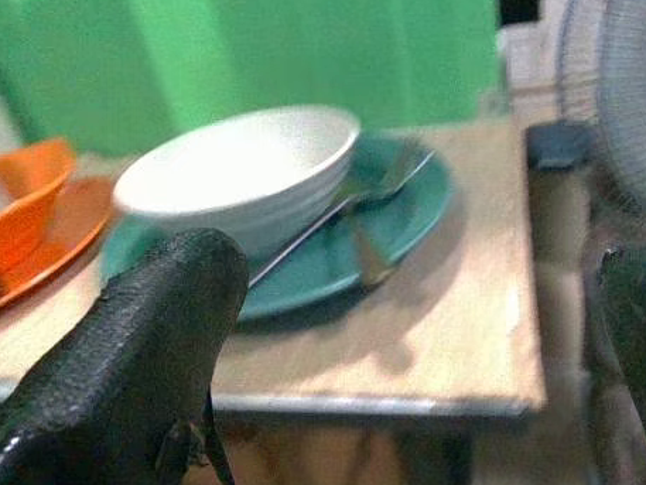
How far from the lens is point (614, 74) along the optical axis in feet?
1.566

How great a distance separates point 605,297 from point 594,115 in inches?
18.58

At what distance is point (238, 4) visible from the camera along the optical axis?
0.503 metres

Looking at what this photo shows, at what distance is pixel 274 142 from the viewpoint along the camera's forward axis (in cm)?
41.8

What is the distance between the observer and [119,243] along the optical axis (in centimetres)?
37.5

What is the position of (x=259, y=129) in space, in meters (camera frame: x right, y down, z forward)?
(-0.046, -0.083, 0.425)

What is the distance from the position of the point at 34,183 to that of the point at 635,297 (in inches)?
19.72

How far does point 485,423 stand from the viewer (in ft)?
0.773

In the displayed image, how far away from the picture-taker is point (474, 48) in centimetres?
46.9

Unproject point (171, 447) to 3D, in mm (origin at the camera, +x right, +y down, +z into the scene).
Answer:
(-19, 25, 74)

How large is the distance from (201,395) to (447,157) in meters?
0.388

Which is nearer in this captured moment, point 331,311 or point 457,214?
point 331,311

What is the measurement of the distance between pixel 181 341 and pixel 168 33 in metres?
0.519

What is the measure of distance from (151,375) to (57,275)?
1.267ft

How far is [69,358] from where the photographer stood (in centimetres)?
6.5

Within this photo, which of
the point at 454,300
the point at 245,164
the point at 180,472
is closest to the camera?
the point at 180,472

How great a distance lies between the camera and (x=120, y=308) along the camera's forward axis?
0.072 meters

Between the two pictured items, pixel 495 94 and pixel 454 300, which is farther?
pixel 495 94

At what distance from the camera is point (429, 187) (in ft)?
1.162

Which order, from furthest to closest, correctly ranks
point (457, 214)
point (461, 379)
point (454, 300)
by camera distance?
point (457, 214)
point (454, 300)
point (461, 379)

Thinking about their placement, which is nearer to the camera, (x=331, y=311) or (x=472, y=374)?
(x=472, y=374)

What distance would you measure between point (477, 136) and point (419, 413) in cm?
29.0

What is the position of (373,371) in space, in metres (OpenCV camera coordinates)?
(0.024, 0.059, 0.267)
